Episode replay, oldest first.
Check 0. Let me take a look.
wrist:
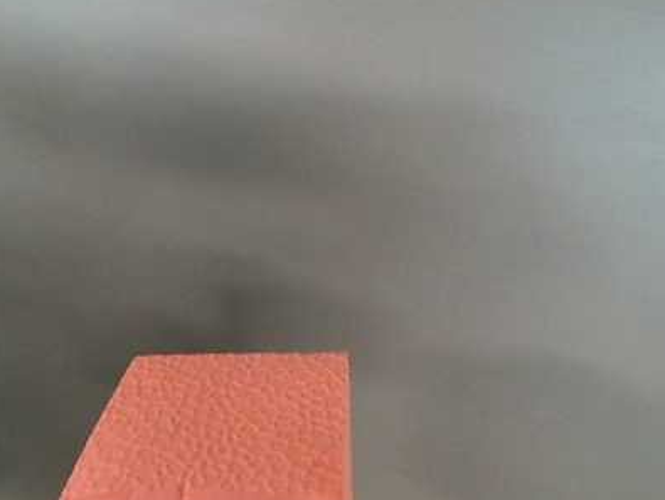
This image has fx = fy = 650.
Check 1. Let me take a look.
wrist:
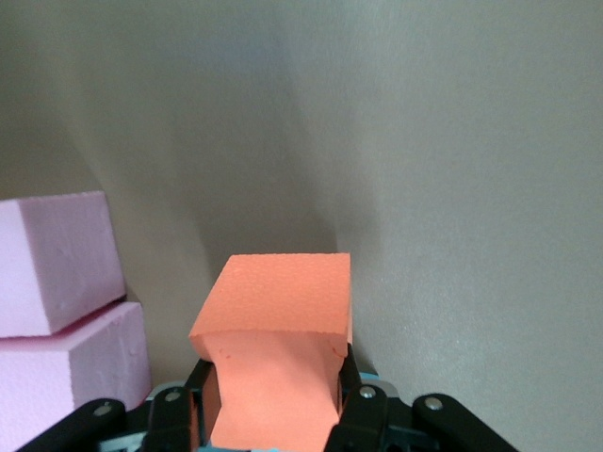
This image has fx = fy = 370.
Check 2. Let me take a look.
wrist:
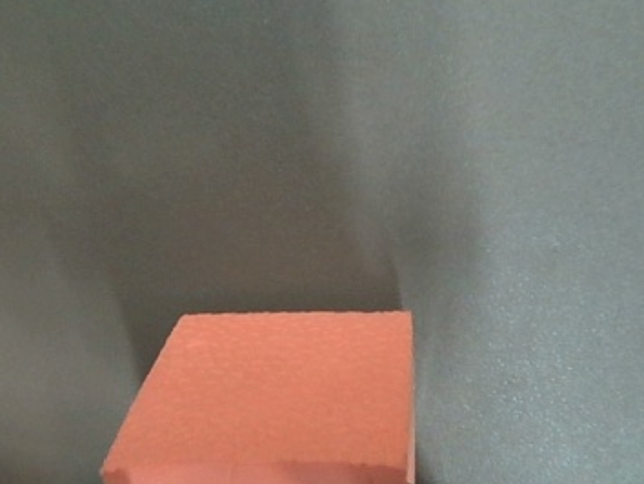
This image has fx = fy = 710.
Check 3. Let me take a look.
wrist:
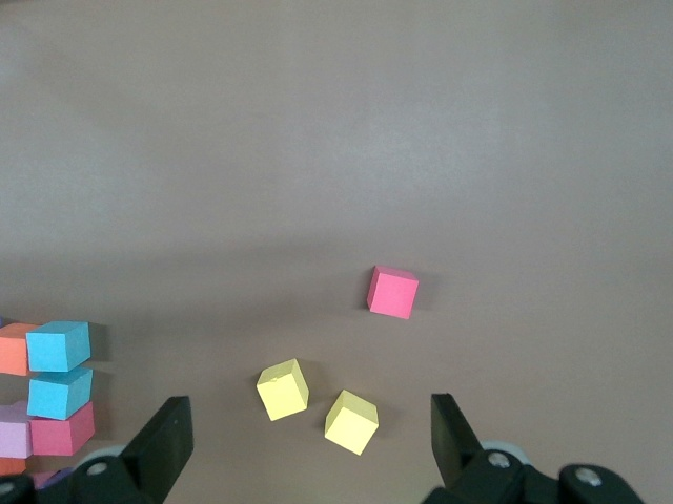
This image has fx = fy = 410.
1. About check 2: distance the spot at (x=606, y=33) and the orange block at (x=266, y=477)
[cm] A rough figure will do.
13 cm.
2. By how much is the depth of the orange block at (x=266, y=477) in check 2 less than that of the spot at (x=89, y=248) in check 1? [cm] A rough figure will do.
7 cm.
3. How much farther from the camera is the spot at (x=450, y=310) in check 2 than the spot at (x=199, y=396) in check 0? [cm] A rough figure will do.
4 cm.
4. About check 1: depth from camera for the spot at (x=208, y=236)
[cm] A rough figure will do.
21 cm.
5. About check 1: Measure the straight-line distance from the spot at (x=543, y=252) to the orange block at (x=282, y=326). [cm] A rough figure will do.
15 cm.
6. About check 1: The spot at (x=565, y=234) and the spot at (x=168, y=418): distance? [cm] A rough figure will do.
20 cm.
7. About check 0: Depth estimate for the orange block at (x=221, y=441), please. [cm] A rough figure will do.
13 cm.
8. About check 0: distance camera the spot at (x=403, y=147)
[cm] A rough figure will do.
27 cm.
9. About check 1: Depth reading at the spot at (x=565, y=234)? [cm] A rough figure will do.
19 cm.
